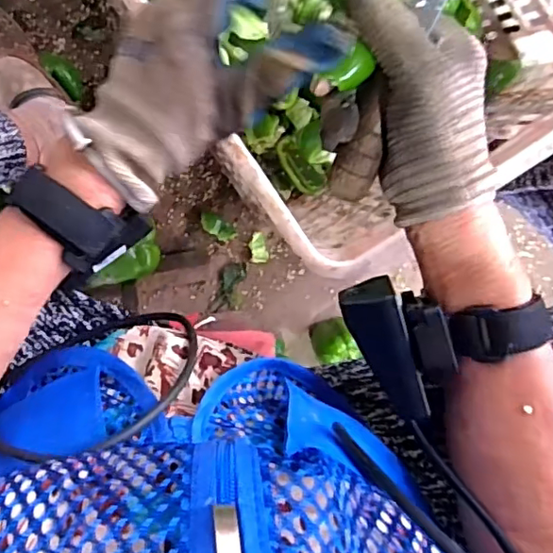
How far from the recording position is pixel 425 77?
26.7 centimetres

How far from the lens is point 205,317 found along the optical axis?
463 millimetres

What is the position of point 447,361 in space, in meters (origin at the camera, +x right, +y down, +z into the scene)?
(0.080, 0.039, 0.301)

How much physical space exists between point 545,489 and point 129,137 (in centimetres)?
26.2

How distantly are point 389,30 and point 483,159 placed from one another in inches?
3.08

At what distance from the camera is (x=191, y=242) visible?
72.3cm

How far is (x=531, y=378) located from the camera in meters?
0.31

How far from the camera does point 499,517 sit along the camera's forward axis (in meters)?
0.32

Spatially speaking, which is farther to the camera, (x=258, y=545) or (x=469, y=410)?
(x=469, y=410)

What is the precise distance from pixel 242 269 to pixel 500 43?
0.40m

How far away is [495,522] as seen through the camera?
317 mm

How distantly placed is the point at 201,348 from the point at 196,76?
15.1 cm

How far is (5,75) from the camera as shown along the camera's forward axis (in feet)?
1.67

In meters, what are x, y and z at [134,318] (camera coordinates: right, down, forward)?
(-0.095, 0.026, 0.361)

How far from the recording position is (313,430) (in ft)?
0.97

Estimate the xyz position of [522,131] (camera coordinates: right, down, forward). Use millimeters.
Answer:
(202, -126, 500)

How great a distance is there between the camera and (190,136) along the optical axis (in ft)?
0.87

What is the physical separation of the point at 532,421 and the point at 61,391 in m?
0.24

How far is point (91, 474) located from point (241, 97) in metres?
0.18
